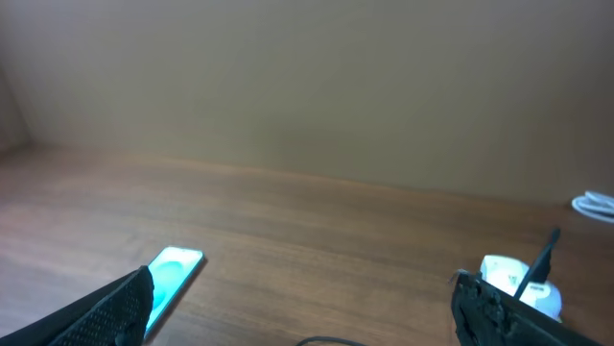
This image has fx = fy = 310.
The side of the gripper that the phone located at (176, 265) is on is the left.
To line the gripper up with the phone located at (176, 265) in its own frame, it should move 18.2 centimeters to the left and 23.1 centimeters down.
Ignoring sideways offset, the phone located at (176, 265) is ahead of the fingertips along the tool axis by 27.0 centimeters.
